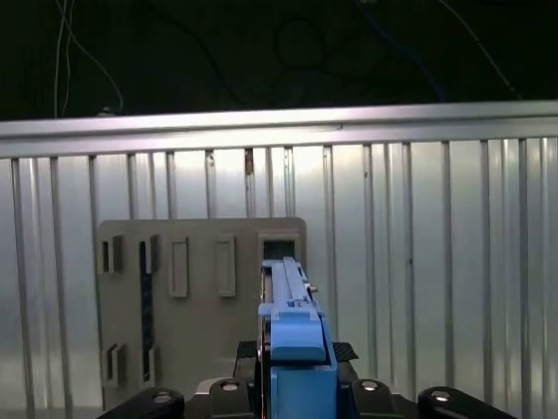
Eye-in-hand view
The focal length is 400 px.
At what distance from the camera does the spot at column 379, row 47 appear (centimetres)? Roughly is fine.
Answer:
It's roughly 122 cm from the lens.
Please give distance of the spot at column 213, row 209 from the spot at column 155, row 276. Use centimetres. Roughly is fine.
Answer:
roughly 9 cm
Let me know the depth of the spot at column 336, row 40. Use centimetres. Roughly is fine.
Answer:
It's roughly 121 cm from the lens.
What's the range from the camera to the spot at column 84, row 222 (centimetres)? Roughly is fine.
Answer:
Roughly 40 cm.
